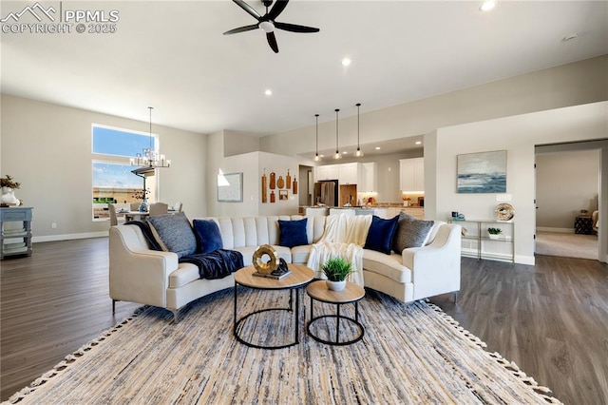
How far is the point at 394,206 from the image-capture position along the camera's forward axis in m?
8.03

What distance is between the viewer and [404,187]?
7770 mm

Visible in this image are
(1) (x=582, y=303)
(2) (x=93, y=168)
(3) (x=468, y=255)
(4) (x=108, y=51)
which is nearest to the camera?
(1) (x=582, y=303)

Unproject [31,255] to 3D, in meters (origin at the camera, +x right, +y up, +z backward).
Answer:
(-5.36, -1.04, -4.91)

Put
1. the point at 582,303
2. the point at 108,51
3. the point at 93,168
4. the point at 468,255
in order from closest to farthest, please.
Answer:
the point at 582,303, the point at 108,51, the point at 468,255, the point at 93,168

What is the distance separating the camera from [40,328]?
2.26m

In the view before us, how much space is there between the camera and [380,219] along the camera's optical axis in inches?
139

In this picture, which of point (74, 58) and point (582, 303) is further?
point (74, 58)

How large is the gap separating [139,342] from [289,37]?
12.8 feet

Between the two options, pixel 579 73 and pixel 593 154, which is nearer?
pixel 579 73

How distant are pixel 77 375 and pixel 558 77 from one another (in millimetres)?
7290

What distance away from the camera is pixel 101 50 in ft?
12.6

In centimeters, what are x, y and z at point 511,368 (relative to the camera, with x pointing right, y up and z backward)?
(145, -116, -174)

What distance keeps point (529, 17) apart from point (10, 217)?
29.2ft

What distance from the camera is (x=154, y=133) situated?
7.86 meters

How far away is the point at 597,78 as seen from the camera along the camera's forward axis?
13.4 feet

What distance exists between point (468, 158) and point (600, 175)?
7.18ft

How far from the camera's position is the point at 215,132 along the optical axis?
8.73 metres

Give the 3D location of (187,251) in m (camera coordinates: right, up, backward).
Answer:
(-1.38, -0.58, -2.95)

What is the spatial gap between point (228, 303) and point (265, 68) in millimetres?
3848

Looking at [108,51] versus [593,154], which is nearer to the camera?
[108,51]

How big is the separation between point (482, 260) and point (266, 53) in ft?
17.8

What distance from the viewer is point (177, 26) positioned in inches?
129
